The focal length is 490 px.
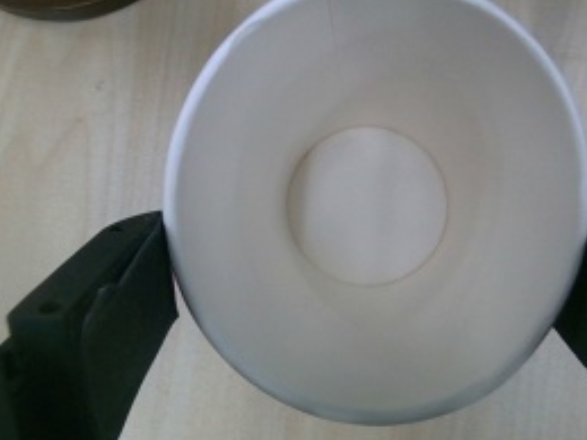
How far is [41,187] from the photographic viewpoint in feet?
0.593

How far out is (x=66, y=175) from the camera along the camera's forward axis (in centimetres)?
18.1

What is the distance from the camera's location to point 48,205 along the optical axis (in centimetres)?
18.1

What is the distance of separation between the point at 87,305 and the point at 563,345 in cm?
17.5

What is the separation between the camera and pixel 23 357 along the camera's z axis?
6.4 centimetres

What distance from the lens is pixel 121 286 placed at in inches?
2.89

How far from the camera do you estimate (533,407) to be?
180 mm

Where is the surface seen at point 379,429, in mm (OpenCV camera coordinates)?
(32, 76, 180)

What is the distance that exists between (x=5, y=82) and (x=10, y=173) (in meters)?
0.033

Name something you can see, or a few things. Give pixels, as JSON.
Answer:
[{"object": "cup", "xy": [377, 193]}]

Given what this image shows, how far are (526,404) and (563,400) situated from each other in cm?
1.4

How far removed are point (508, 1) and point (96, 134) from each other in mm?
163

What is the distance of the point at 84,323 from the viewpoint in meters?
0.065

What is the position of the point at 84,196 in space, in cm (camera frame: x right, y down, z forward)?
(-7.5, -0.9, 18.1)

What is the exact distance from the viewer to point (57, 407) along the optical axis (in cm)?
6.6
